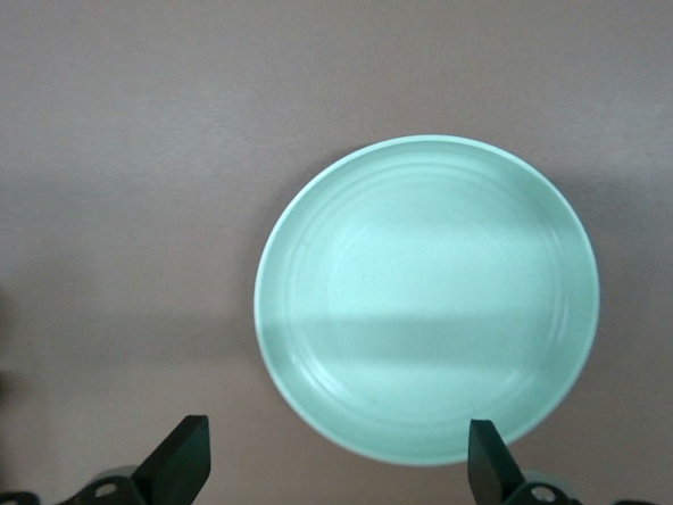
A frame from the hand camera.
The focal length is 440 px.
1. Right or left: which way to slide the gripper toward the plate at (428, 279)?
Right
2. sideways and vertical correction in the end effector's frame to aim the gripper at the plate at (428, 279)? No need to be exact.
Right: 5 centimeters, up: 5 centimeters
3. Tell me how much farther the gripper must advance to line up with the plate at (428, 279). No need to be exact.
12 centimeters
